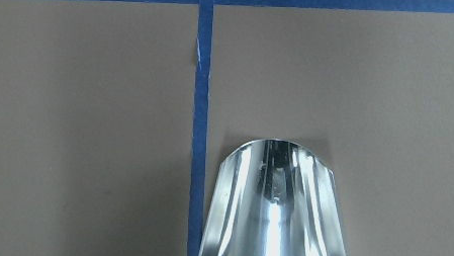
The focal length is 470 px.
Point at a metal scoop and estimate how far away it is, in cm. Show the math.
Pixel: (271, 226)
Edges: (206, 223), (340, 223)
Span in pixels = 340 − 206 = 134 px
Actual span ≈ 8.6 cm
Depth = focal length × actual span ÷ span in pixels = 470 × 8.6 ÷ 134 = 30.2 cm
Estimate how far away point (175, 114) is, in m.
0.326
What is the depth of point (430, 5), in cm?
31.1
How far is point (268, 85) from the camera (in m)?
0.321
